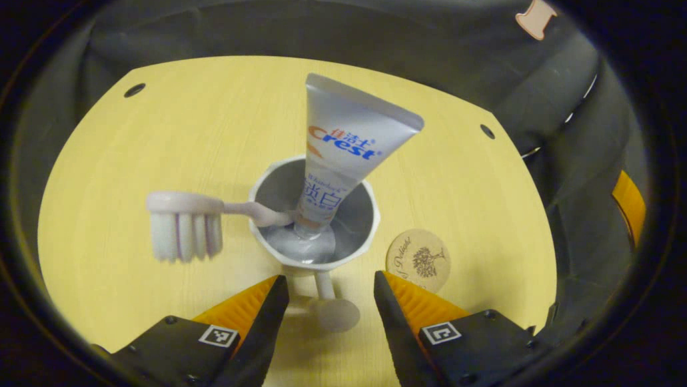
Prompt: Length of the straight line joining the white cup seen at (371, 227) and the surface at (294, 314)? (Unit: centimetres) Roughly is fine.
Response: 14 cm

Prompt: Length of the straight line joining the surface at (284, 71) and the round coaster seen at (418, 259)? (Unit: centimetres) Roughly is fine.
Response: 46 cm

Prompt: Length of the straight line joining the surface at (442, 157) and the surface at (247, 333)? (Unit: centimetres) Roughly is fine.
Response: 40 cm

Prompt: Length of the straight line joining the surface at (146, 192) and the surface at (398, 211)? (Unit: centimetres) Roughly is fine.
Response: 34 cm

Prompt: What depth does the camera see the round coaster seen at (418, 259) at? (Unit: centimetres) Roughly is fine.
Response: 25 cm

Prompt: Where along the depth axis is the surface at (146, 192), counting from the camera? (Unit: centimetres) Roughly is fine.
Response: 18 cm

